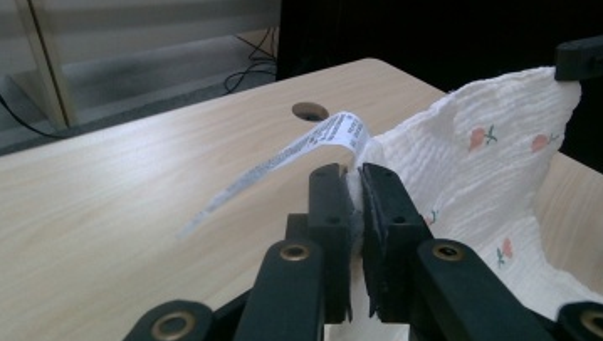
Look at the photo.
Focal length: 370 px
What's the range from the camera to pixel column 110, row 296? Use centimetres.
25.3

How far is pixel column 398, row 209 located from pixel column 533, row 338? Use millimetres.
37

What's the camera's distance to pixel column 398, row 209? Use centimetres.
8.1

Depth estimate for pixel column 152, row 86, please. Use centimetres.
167.2

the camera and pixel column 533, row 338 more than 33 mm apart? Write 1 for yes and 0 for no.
1

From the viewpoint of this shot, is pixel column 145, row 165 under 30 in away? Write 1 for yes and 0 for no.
1

